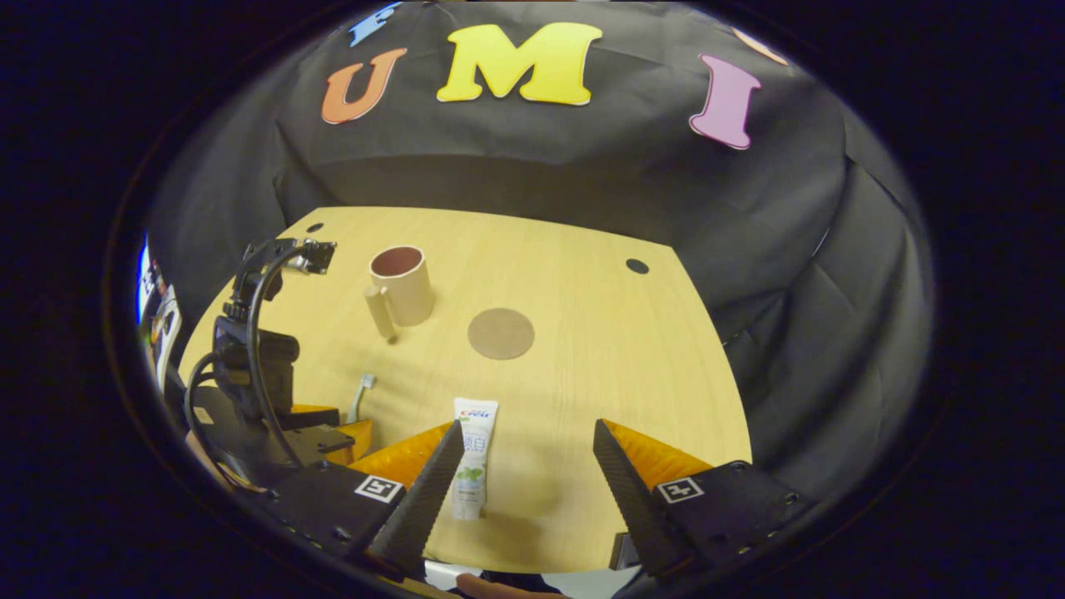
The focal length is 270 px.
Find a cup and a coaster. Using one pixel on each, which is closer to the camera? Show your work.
Cup: at (402, 284), depth: about 30.4 cm
Coaster: at (499, 334), depth: about 37.8 cm
Comparison: 30.4 < 37.8
Closer to the camera: cup
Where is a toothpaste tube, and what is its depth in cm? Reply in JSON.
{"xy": [473, 458], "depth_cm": 24.2}
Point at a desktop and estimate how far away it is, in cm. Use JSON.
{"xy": [632, 374], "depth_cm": 34.8}
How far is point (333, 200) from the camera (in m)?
0.584
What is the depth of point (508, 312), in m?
0.409
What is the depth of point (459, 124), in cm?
46.2
